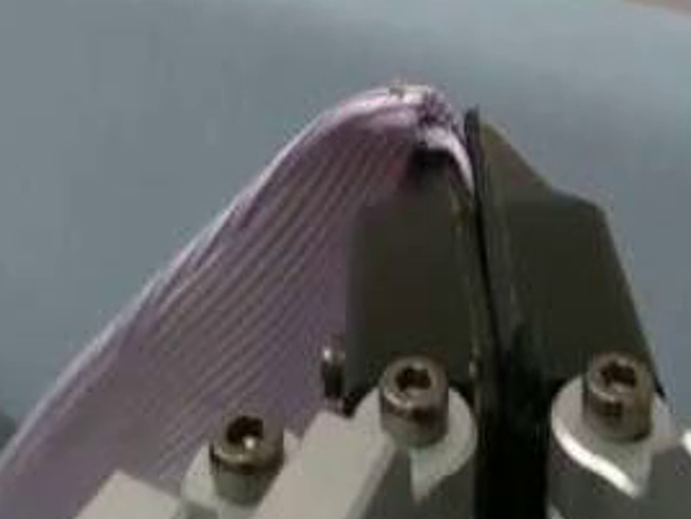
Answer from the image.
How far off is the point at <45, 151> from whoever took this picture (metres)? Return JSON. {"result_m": 0.740}
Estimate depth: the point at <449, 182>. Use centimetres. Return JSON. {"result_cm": 12.7}
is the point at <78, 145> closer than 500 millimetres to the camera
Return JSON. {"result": false}
